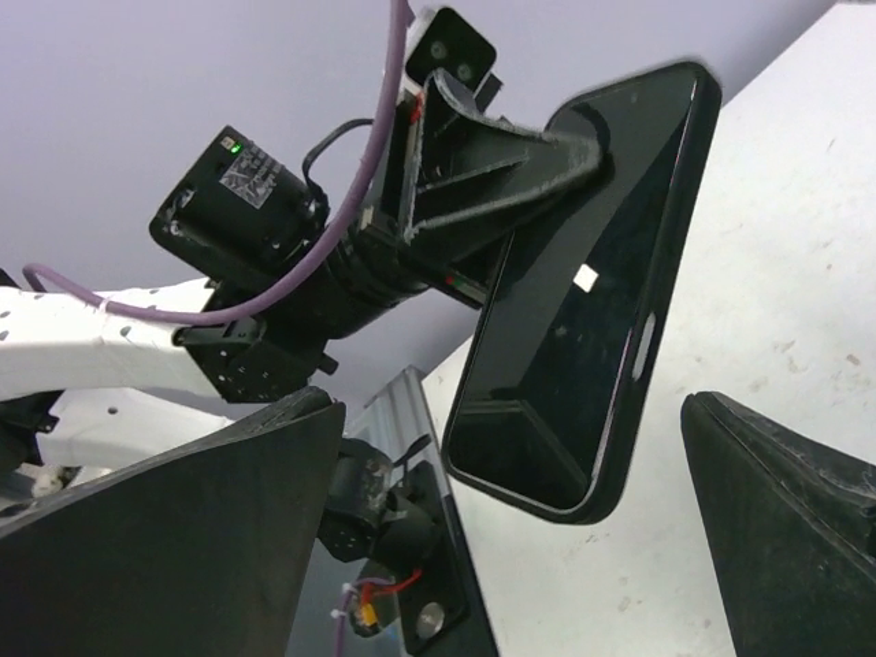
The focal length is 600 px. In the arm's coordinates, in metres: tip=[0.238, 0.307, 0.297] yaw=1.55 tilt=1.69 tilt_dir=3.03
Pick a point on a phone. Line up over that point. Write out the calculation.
Phone: pixel (556, 379)
Going straight down, the gripper lands at: (573, 456)
Error right in the picture: about -0.002 m
Error up in the picture: about 0.025 m
Picture right, in the arm's axes = (cos(yaw), sin(yaw)) = (cos(1.55), sin(1.55)) = (0.021, 1.000)
Picture up, in the arm's axes = (-sin(yaw), cos(yaw)) = (-1.000, 0.021)
Move = error right * picture right + error up * picture up = -0.002 * (0.021, 1.000) + 0.025 * (-1.000, 0.021) = (-0.025, -0.001) m
New position = tip + move = (0.238, 0.307) + (-0.025, -0.001) = (0.213, 0.306) m
Distance to move = sqrt((-0.025)^2 + (-0.001)^2) = 0.025 m
Lined up already (within 0.02 m)? 0.025 >= 0.02, so no
